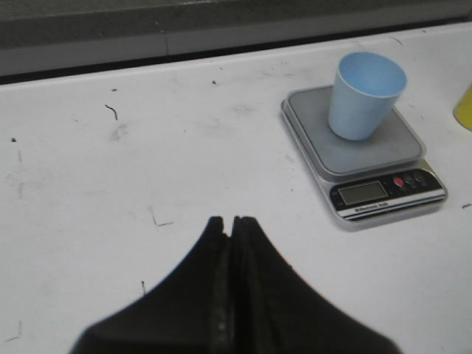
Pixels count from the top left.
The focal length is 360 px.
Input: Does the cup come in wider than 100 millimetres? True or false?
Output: false
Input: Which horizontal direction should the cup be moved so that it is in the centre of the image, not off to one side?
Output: left
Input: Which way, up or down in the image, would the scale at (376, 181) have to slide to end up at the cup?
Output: up
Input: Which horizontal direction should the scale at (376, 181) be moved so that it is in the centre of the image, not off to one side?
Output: left
